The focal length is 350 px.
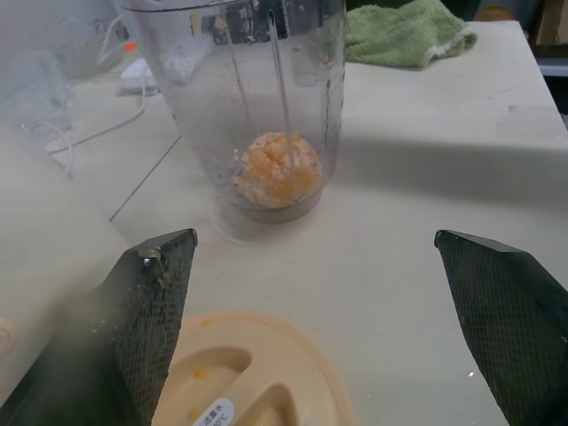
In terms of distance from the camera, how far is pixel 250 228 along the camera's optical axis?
26.9 cm

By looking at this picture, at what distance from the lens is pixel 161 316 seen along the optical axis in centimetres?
7.2

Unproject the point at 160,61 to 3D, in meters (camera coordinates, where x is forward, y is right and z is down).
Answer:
(0.176, -0.061, -0.079)

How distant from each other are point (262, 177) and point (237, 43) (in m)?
0.084

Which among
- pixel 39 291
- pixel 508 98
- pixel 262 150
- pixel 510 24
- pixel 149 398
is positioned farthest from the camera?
pixel 510 24

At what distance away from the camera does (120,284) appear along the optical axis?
0.064m

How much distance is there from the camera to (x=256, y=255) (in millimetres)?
250

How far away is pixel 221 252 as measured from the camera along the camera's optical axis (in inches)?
10.09

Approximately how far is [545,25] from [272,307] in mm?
1444

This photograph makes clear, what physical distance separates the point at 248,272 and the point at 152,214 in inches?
4.47

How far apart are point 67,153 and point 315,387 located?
0.386 m

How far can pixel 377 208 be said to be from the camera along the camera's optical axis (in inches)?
10.38

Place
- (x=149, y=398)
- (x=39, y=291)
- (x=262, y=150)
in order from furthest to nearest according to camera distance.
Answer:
(x=262, y=150)
(x=39, y=291)
(x=149, y=398)

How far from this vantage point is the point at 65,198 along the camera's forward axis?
17.1 centimetres

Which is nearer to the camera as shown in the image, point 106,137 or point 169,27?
point 169,27

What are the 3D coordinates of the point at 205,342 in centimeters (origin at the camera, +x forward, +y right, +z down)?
(18.0, -3.9, 6.5)

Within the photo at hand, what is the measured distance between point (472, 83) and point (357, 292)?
311 mm

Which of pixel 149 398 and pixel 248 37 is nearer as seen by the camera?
pixel 149 398

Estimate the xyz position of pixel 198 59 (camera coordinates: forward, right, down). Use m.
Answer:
(0.166, -0.039, -0.075)

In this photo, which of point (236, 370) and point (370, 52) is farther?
point (370, 52)

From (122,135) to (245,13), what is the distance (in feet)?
1.013

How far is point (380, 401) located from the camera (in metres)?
0.167

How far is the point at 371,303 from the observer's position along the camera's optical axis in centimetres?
20.7
